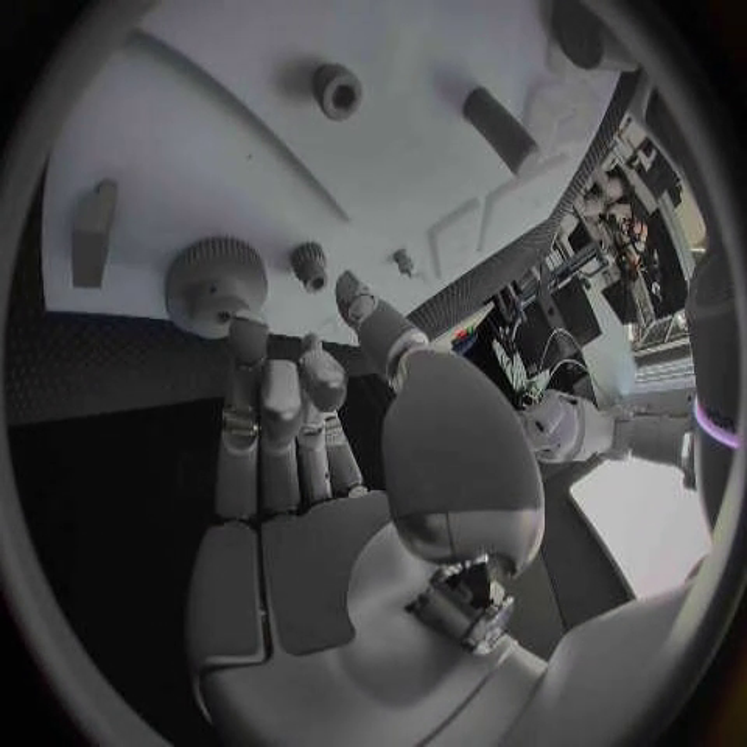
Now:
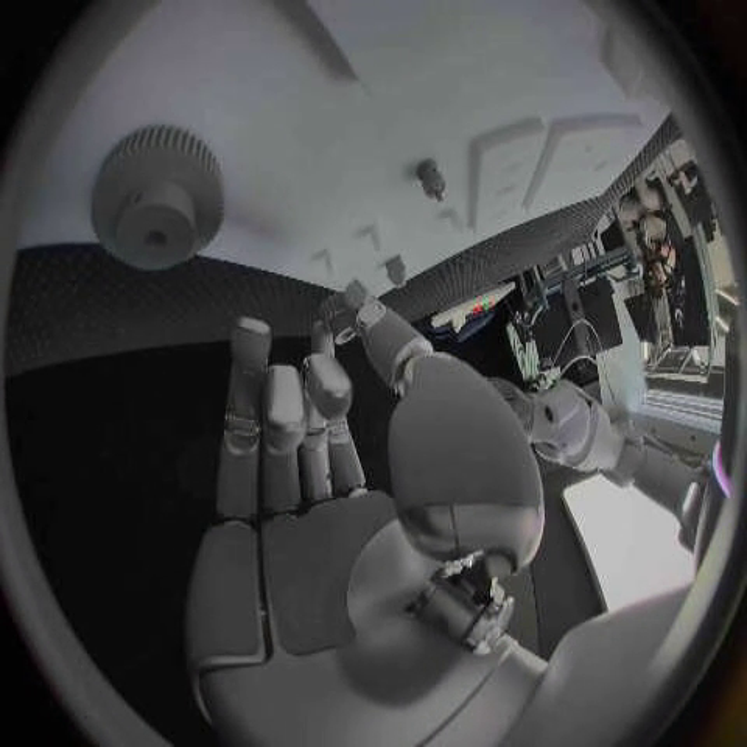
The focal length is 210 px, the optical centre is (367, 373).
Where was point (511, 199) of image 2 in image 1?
[469, 246]
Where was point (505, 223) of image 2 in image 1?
[469, 261]
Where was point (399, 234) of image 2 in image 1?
[384, 289]
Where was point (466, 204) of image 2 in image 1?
[434, 258]
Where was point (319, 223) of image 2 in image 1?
[328, 291]
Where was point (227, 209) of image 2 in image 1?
[267, 287]
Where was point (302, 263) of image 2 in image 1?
[313, 320]
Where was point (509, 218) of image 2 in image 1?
[472, 257]
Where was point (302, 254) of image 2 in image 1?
[314, 314]
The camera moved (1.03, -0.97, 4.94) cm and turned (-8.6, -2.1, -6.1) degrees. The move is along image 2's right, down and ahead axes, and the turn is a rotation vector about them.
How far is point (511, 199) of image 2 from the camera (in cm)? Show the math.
In image 1: (469, 246)
Lens distortion: too large to triangulate
Depth by eye ≈ 13.9 cm
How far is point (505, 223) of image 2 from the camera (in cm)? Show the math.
In image 1: (469, 261)
Lens distortion: too large to triangulate
Depth by eye ≈ 19.2 cm
